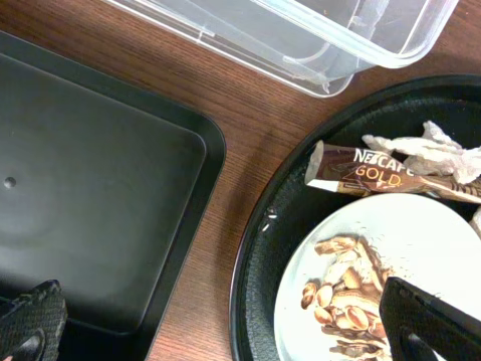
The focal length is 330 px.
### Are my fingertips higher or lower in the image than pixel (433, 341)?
higher

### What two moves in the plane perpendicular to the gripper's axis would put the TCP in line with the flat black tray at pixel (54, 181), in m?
left by 0.125 m, down by 0.033 m

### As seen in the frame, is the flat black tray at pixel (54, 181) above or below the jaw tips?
above

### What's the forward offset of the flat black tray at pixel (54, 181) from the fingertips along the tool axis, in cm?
14.3 cm

